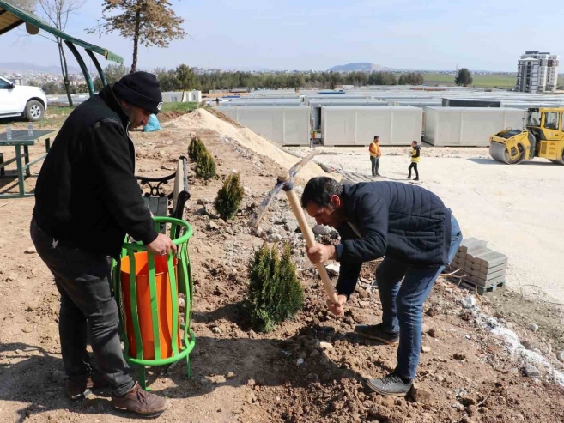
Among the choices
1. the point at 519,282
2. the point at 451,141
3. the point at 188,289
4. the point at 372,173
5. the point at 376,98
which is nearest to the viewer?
the point at 188,289

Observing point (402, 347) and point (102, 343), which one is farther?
point (402, 347)

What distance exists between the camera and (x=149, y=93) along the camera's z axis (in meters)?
2.71

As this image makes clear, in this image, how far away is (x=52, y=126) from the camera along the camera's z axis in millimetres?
13247

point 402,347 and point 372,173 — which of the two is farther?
point 372,173

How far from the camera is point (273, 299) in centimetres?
423

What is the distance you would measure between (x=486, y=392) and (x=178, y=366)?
2125mm

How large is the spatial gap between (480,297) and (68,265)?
5.26 metres

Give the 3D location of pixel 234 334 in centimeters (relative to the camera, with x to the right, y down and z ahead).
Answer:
(-38, 98, 412)

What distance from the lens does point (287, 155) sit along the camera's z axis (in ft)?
54.8

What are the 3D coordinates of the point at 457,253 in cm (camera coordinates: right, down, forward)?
(241, 58, 707)

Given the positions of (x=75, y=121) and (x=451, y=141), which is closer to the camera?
(x=75, y=121)

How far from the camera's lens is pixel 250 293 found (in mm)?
4307

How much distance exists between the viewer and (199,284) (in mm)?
4924

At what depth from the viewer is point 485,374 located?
382 cm

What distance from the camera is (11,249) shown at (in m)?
5.13

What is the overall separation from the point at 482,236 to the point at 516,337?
16.6 feet

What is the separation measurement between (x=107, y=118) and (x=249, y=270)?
220cm

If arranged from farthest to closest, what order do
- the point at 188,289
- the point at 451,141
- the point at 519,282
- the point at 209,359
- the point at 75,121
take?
the point at 451,141 → the point at 519,282 → the point at 209,359 → the point at 188,289 → the point at 75,121

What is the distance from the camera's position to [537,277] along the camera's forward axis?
753 centimetres

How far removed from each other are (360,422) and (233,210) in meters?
4.10

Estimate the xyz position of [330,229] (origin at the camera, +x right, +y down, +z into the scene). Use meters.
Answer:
(0.63, 0.24, 6.75)

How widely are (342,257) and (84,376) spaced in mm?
1665
